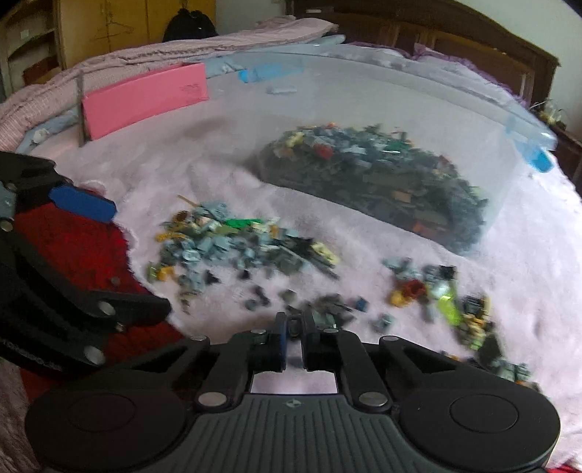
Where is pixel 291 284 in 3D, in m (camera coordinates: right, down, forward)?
(0.000, 0.034, 0.191)

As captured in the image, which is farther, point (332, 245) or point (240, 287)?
point (332, 245)

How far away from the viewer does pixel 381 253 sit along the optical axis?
0.695ft

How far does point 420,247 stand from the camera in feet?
0.72

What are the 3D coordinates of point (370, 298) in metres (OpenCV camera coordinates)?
(0.056, 0.043, 0.183)

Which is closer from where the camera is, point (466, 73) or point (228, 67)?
point (228, 67)

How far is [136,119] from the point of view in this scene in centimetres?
47.6

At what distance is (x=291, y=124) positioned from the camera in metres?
0.23

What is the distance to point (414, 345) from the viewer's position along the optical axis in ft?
0.26

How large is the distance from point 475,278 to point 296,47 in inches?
12.29

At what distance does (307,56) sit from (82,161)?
16.56 inches

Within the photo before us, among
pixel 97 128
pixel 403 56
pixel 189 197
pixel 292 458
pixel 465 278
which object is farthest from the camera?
pixel 403 56

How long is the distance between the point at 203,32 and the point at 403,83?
281.3cm

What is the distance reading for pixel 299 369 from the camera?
14.5 cm

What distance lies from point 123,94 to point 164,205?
37.7cm

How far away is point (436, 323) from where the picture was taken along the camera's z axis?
6.59 inches

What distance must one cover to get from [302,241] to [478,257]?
167 millimetres

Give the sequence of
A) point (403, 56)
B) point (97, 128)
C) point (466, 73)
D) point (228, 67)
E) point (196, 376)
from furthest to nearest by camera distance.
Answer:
point (403, 56)
point (466, 73)
point (228, 67)
point (97, 128)
point (196, 376)

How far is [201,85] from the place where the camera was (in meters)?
0.53

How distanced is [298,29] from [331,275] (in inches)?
67.58

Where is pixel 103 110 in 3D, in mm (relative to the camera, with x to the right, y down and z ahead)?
(-380, -263, 416)

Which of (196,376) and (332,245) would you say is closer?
(196,376)

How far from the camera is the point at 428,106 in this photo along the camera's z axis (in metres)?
0.16
